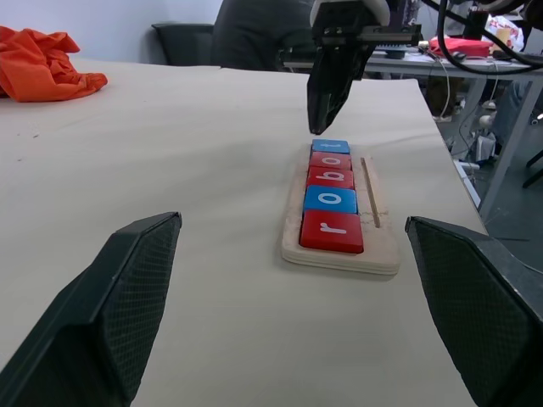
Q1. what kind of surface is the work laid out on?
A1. It's a plain, off-white tabletop.

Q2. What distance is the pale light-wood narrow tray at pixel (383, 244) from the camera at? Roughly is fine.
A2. 178mm

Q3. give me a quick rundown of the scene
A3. Red and blue letter blocks sit in a row in a light wooden holder on a pale table, with a second black gripper hanging just above the far end. A crumpled orange cloth lies at the far left. Behind the table there's another desk with cables and assorted clutter.

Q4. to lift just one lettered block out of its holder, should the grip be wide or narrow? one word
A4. Narrow

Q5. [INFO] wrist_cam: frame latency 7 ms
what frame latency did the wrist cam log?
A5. The wrist cam logged a frame latency of 7 ms.

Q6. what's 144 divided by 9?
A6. 144 divided by 9 is 16.

